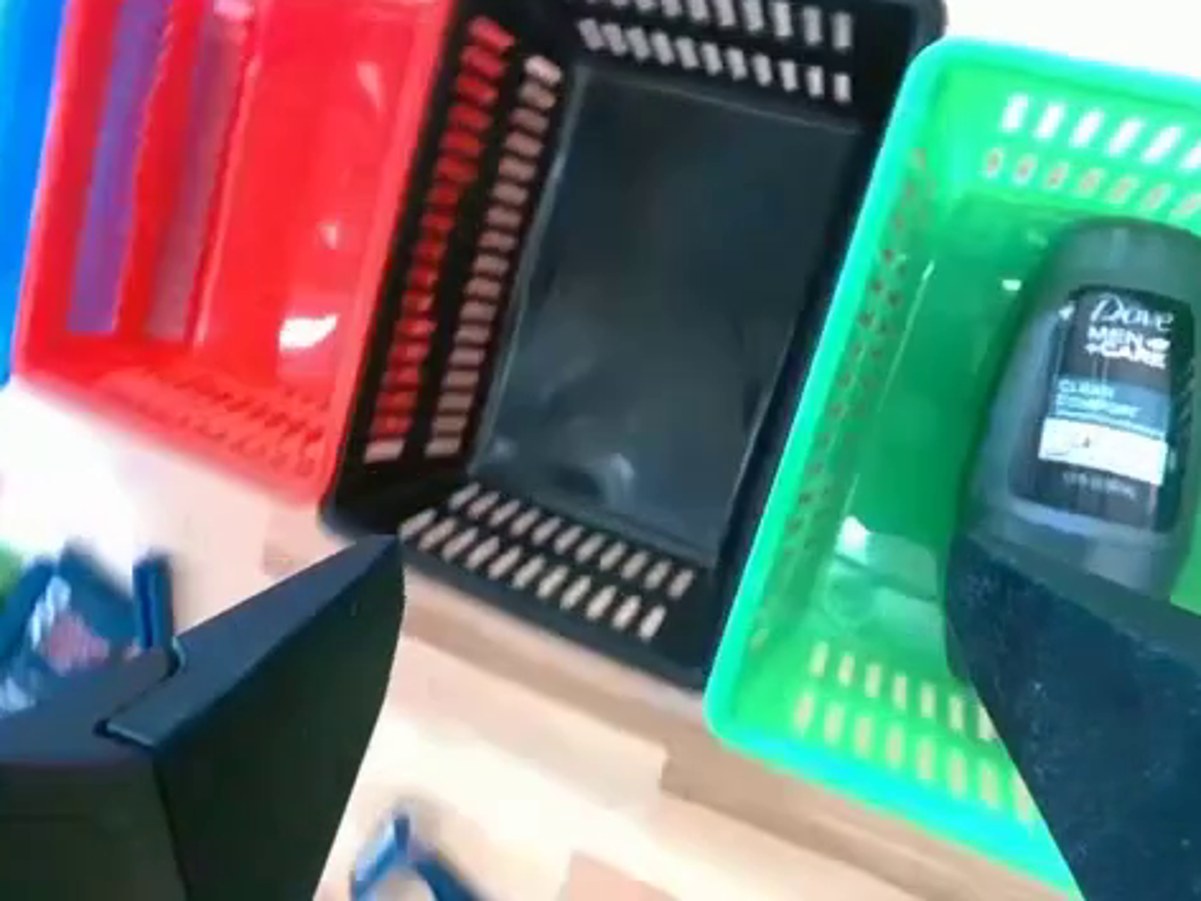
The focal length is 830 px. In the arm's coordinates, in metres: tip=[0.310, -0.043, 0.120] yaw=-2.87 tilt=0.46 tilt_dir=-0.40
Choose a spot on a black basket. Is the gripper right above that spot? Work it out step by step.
Black basket: pixel (652, 138)
Where the gripper would land: (789, 503)
Gap right in the image ≈ -0.049 m
Gap up in the image ≈ 0.093 m
Image right, in the arm's axes = (cos(yaw), sin(yaw)) = (cos(-2.87), sin(-2.87)) = (-0.963, -0.268)
Image up, in the arm's axes = (-sin(yaw), cos(yaw)) = (0.268, -0.963)
Move = gap right × image right + gap up × image up = -0.049 × (-0.963, -0.268) + 0.093 × (0.268, -0.963) = (0.072, -0.076) m
Target = tip + move = (0.310, -0.043) + (0.072, -0.076) = (0.382, -0.119) m
Distance to move = √(0.072² + (-0.076)²) = 0.105 m
Lined up (within 0.02 m)? 0.105 ≥ 0.02, so no
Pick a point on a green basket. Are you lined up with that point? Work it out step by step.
Green basket: pixel (1036, 138)
Where the gripper would land: (789, 503)
Gap right in the image ≈ 0.048 m
Gap up in the image ≈ 0.078 m
Image right, in the arm's axes = (cos(yaw), sin(yaw)) = (cos(-2.87), sin(-2.87)) = (-0.963, -0.268)
Image up, in the arm's axes = (-sin(yaw), cos(yaw)) = (0.268, -0.963)
Move = gap right × image right + gap up × image up = 0.048 × (-0.963, -0.268) + 0.078 × (0.268, -0.963) = (-0.025, -0.088) m
Target = tip + move = (0.310, -0.043) + (-0.025, -0.088) = (0.285, -0.131) m
Distance to move = √((-0.025)² + (-0.088)²) = 0.091 m
Lined up (within 0.02 m)? 0.091 ≥ 0.02, so no
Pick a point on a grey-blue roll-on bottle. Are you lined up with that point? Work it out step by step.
Grey-blue roll-on bottle: pixel (1087, 459)
Where the gripper would land: (789, 503)
Gap right in the image ≈ 0.059 m
Gap up in the image ≈ 0.010 m
Image right, in the arm's axes = (cos(yaw), sin(yaw)) = (cos(-2.87), sin(-2.87)) = (-0.963, -0.268)
Image up, in the arm's axes = (-sin(yaw), cos(yaw)) = (0.268, -0.963)
Move = gap right × image right + gap up × image up = 0.059 × (-0.963, -0.268) + 0.010 × (0.268, -0.963) = (-0.054, -0.025) m
Target = tip + move = (0.310, -0.043) + (-0.054, -0.025) = (0.256, -0.068) m
Distance to move = √((-0.054)² + (-0.025)²) = 0.060 m
Lined up (within 0.02 m)? 0.060 ≥ 0.02, so no
